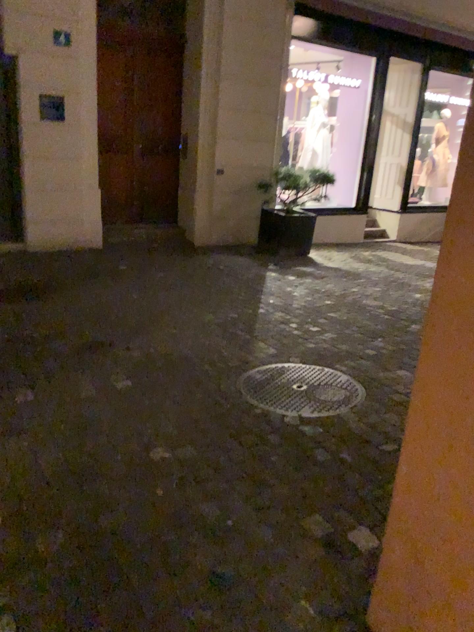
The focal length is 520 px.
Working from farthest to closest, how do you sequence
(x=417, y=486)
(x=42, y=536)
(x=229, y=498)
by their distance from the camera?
1. (x=229, y=498)
2. (x=42, y=536)
3. (x=417, y=486)

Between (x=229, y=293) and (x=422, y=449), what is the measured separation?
3.76 m

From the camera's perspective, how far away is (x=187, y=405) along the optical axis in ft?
8.74

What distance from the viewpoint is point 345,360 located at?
131 inches

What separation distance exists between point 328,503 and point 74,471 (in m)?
1.00

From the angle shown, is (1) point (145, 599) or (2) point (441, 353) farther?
(1) point (145, 599)

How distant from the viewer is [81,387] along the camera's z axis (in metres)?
2.82

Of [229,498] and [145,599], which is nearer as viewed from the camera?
[145,599]

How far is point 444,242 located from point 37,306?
3.89 metres

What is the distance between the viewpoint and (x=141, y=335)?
367 centimetres

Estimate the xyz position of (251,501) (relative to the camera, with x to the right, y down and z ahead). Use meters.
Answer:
(0.06, 0.71, 1.92)

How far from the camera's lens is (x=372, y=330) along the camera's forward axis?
397 centimetres

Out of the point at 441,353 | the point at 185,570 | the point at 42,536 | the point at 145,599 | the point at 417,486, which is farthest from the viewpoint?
the point at 42,536

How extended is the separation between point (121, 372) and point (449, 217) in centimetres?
232

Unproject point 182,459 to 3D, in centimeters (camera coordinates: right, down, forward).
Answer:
(-22, 63, 217)

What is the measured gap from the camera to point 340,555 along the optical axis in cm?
167

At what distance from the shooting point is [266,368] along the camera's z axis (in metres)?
3.17

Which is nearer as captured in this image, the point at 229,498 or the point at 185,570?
the point at 185,570

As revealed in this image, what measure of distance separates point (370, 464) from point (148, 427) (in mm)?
1007

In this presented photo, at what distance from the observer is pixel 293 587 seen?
153cm

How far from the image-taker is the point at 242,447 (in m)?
2.29

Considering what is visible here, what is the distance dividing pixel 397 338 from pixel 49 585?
2934 millimetres

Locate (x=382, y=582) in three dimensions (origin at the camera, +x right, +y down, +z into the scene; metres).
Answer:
(0.39, 0.73, 1.38)
